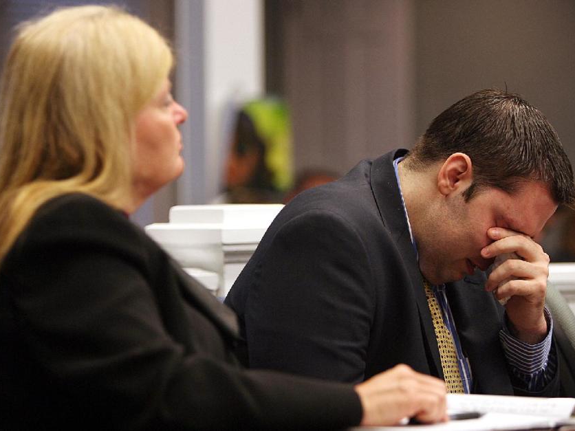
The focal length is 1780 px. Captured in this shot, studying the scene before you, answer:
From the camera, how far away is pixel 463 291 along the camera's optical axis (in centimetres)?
368

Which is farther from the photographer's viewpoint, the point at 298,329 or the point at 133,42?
the point at 298,329

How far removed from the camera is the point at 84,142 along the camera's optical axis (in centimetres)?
214

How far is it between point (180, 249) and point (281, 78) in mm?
7237

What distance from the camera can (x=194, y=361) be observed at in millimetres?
1948

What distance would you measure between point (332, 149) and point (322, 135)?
11 cm

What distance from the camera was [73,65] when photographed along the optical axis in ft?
7.08

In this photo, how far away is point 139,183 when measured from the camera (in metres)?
2.34

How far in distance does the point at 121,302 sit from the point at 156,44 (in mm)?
484

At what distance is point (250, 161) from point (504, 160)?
507cm

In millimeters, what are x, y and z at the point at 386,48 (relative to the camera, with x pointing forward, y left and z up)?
(11170, -624, 1049)

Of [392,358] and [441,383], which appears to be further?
[392,358]

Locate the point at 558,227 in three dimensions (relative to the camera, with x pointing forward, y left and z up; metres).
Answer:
(11.67, -1.78, -0.08)

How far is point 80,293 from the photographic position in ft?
6.28

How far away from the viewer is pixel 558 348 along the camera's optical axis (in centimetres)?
379

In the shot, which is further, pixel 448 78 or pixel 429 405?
pixel 448 78

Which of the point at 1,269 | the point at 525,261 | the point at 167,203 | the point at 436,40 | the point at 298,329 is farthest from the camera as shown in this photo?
the point at 436,40

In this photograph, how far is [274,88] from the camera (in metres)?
11.3

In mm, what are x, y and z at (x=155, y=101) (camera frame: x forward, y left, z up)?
(2288, 169, 147)

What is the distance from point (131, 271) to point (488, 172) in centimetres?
143

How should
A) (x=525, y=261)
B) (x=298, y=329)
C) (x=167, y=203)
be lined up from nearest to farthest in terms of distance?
1. (x=298, y=329)
2. (x=525, y=261)
3. (x=167, y=203)

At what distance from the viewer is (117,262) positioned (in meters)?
1.98

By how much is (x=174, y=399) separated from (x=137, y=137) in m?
0.49
